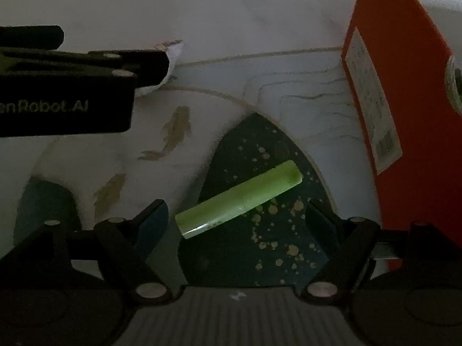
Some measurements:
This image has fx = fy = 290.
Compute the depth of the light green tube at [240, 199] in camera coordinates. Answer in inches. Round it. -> 7 inches
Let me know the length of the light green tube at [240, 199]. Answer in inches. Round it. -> 3 inches
